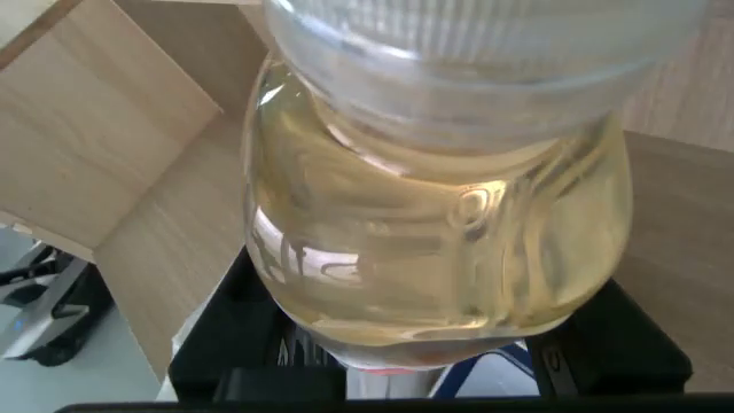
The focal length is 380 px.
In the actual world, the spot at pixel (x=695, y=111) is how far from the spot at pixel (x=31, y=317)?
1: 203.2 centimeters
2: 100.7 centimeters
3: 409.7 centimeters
1
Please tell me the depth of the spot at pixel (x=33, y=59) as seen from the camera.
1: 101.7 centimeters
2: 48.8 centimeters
2
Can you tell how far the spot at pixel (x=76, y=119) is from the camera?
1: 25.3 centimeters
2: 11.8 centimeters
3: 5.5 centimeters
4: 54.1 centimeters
4
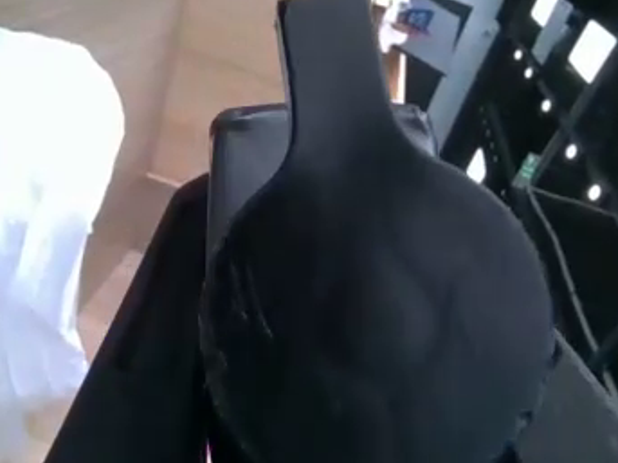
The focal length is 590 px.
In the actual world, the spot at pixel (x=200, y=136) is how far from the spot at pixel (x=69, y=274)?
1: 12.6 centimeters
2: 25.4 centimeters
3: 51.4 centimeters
3
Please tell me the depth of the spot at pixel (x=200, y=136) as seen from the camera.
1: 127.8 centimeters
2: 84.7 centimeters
2
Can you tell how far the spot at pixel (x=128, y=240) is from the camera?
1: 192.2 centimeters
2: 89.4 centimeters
2
